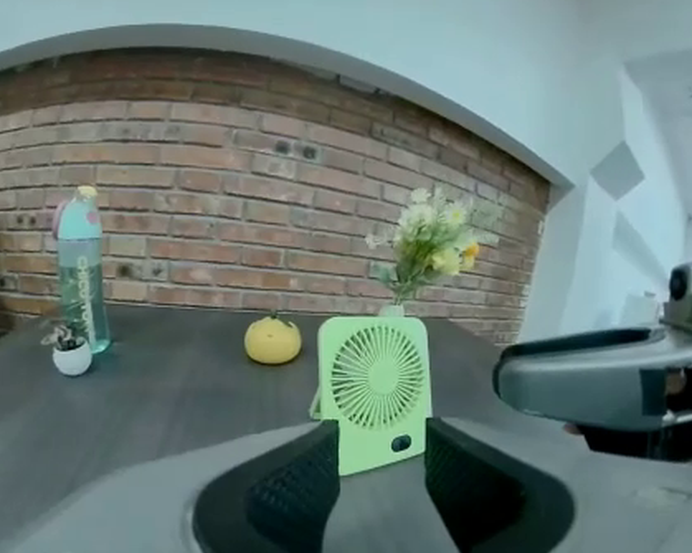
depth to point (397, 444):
23 centimeters
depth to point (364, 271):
75 centimeters
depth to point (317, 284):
72 centimeters
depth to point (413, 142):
71 centimeters
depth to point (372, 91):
65 centimeters
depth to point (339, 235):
71 centimeters
